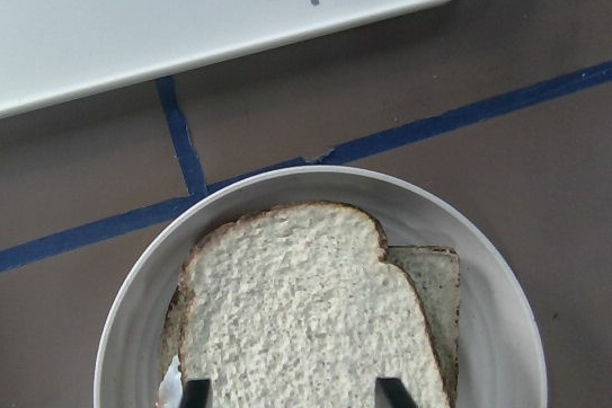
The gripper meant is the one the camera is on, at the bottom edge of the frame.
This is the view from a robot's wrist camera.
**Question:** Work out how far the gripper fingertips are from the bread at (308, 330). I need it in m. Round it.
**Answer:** 0.05

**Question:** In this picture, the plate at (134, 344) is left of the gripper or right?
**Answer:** left

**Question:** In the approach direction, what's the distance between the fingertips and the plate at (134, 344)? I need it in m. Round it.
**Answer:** 0.07

